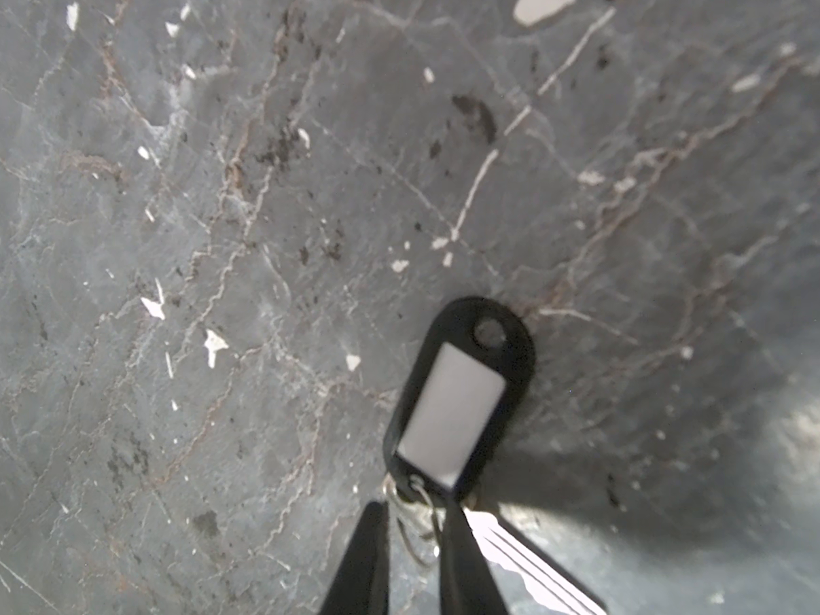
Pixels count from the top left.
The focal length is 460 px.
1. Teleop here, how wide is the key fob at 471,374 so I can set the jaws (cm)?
Close to 2.1 cm.
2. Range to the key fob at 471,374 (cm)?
About 9.1 cm.
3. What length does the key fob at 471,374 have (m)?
I make the key fob at 471,374 about 0.046 m.
